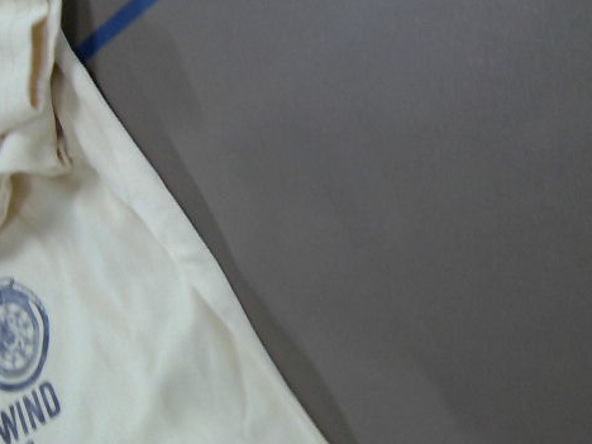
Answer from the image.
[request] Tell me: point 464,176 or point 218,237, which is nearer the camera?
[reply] point 464,176
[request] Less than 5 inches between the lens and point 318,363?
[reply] no
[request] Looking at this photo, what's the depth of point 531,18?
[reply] 8.0 inches
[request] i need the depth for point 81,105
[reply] 11.1 inches
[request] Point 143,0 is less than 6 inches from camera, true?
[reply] no
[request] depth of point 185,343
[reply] 9.9 inches
